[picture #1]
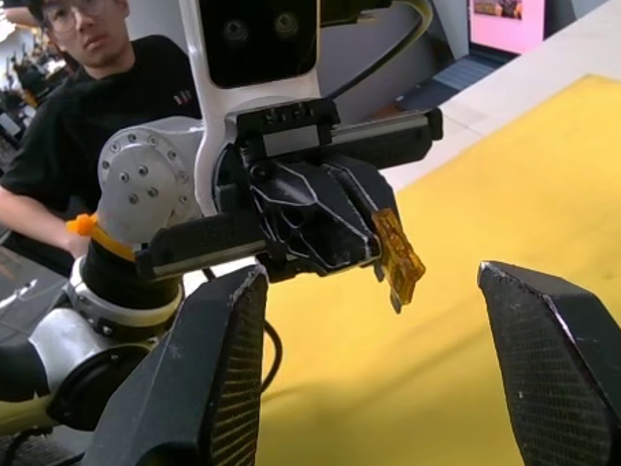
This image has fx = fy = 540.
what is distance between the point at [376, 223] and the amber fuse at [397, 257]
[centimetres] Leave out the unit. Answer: 0.9
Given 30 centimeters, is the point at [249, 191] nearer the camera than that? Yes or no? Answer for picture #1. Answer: yes
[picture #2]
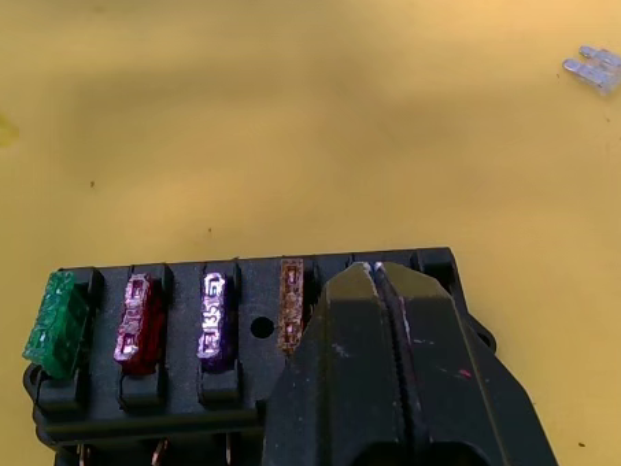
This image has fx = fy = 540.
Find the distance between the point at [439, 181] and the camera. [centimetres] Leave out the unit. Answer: 16.6
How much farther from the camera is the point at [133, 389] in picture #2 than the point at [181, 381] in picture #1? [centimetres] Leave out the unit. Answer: 3.8
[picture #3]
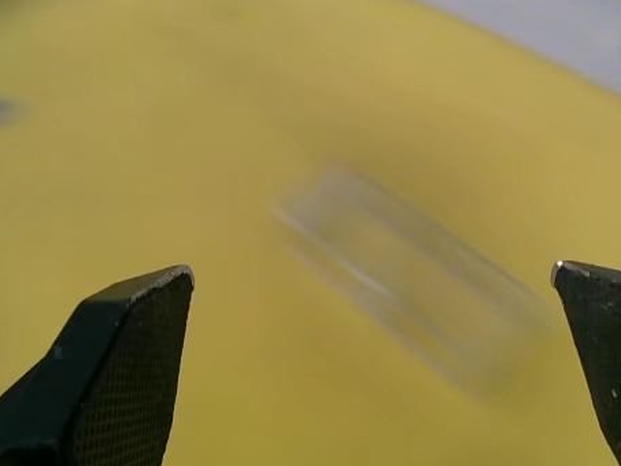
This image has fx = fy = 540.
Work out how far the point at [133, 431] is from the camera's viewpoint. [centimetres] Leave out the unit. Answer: 7.3
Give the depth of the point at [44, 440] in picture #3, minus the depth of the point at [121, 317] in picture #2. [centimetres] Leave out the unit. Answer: -5.8
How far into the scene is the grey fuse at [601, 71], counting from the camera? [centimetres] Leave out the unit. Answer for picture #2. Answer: 18.3
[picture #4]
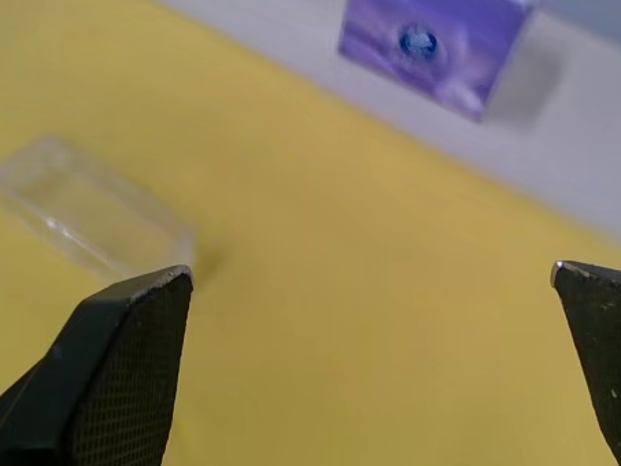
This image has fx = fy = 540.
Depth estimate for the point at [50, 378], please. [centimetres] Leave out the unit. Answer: 6.3
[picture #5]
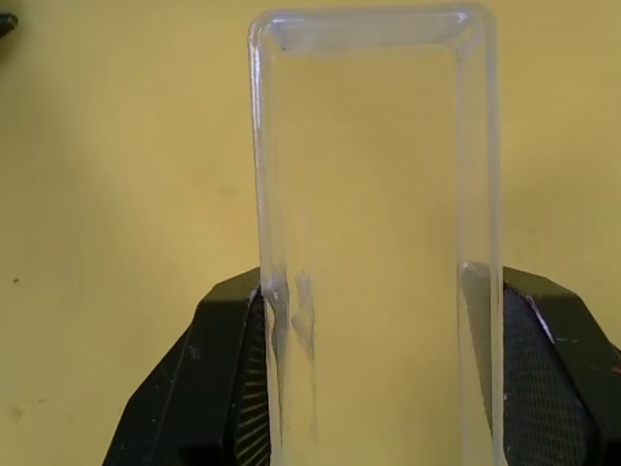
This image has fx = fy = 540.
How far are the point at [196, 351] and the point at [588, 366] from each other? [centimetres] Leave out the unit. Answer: 4.8
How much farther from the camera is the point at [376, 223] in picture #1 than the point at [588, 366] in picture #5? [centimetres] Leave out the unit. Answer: 5.7
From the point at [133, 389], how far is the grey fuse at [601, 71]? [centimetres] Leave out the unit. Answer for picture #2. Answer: 17.9
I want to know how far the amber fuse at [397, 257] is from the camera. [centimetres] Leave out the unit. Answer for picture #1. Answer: 11.8
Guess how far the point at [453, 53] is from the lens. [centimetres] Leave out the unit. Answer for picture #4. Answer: 37.0
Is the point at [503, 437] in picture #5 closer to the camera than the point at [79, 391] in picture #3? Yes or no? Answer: no
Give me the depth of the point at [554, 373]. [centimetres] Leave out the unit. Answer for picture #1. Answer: 7.2
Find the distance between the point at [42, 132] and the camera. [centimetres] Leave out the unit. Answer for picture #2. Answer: 17.7
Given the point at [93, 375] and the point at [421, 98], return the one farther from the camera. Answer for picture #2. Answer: point at [421, 98]
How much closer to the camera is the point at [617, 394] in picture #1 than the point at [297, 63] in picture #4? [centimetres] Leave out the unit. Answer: 33.0
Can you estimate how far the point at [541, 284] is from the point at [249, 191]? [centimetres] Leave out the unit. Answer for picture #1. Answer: 11.0
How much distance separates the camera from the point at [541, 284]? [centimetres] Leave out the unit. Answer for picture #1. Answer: 8.2
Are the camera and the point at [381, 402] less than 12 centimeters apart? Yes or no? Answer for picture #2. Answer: yes
